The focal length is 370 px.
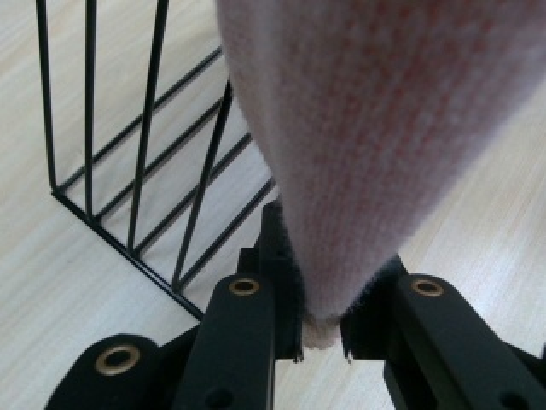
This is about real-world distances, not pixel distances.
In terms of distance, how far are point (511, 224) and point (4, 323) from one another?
298mm

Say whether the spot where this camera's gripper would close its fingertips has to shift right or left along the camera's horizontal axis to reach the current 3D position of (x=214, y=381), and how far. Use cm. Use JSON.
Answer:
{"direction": "left", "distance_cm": 2.0}

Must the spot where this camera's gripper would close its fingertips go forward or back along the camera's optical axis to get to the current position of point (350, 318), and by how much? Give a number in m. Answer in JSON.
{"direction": "back", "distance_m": 0.031}

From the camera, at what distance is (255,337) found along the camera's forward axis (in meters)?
0.061

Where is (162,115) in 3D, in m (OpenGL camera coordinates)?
(-0.074, 0.061, -0.252)

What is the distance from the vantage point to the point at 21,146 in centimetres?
23.9

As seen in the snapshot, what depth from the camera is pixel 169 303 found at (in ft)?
0.666

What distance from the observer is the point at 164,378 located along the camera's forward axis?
0.199ft

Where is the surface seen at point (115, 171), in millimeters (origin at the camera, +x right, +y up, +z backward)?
(-99, 21, -234)

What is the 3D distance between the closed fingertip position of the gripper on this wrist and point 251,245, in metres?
0.108

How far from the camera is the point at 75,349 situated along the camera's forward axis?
0.630 ft

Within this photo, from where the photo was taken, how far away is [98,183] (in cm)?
23.0

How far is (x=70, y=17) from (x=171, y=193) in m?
0.173

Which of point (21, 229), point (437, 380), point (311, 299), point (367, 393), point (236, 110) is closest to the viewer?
point (437, 380)

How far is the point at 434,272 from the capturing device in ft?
0.709

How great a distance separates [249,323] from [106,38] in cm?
28.4

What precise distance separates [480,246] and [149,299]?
19.7 cm

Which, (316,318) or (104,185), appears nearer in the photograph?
(316,318)

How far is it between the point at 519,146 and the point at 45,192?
0.313 meters

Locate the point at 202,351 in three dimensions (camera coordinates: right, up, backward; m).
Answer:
(-0.011, -0.023, -0.058)

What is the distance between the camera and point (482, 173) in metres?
0.243

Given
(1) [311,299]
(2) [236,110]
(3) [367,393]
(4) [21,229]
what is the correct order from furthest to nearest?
(2) [236,110] → (4) [21,229] → (3) [367,393] → (1) [311,299]

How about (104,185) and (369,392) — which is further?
(104,185)

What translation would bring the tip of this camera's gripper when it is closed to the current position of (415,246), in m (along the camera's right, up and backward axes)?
(0.074, -0.018, -0.108)

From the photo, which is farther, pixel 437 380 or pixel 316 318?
pixel 316 318

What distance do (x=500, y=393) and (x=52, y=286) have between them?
0.218 metres

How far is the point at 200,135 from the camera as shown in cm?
24.6
